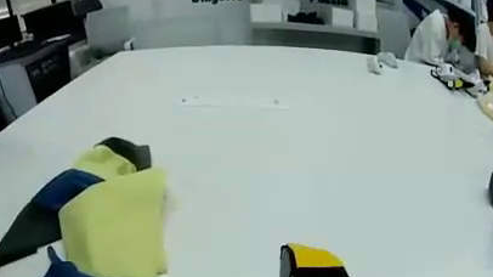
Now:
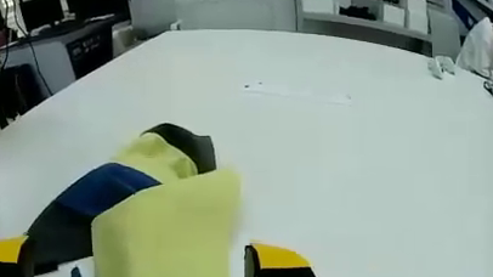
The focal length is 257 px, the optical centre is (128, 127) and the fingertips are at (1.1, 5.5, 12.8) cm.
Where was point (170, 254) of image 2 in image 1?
[115, 228]
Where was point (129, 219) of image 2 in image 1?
[84, 207]
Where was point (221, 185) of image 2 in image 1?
[150, 178]
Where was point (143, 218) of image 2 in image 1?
[93, 206]
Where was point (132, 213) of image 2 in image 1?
[86, 202]
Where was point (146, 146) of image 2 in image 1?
[97, 155]
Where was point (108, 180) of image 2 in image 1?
[68, 181]
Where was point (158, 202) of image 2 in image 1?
[103, 193]
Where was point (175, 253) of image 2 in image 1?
[119, 227]
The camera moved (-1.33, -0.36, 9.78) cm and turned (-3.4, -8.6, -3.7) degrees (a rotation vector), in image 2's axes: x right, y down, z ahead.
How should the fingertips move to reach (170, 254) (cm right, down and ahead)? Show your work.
Match in image 1: (115, 228)
Lens distortion: too large to triangulate
Depth ~ 19.1 cm
Right of the camera ~ 3.5 cm
Down from the camera ~ 10.5 cm
Offset = (right, down, depth) - fingertips = (3.5, 10.5, 19.1) - (1.1, 5.5, 12.8) = (2.4, 5.0, 6.3) cm
Between the fingers? no
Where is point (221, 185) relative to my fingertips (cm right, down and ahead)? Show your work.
Match in image 1: (150, 178)
Lens distortion: too large to triangulate
Depth ~ 22.9 cm
Right of the camera ~ 8.9 cm
Down from the camera ~ 5.5 cm
Offset = (right, down, depth) - fingertips = (8.9, 5.5, 22.9) - (1.1, 5.5, 12.8) = (7.8, 0.0, 10.1) cm
Between the fingers? no
